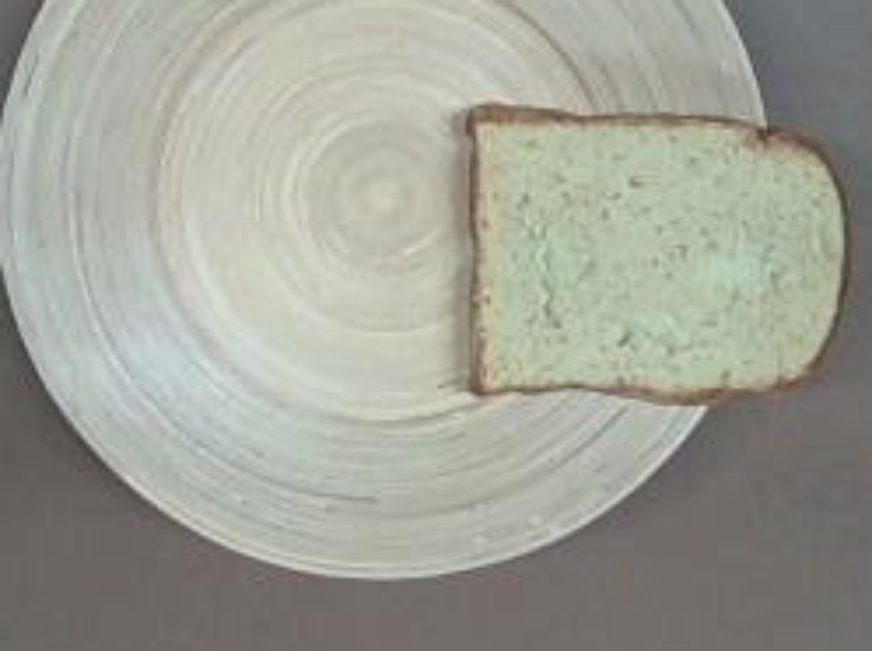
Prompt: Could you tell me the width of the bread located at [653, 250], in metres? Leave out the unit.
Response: 0.141

